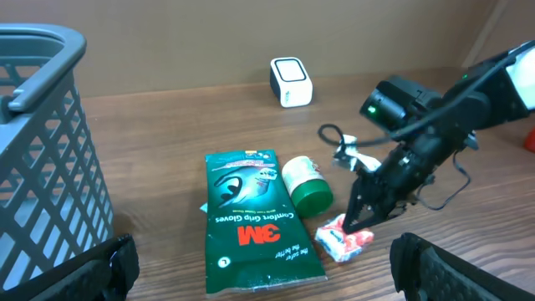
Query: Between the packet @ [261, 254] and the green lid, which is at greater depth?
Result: the green lid
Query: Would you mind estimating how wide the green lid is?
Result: around 0.058m
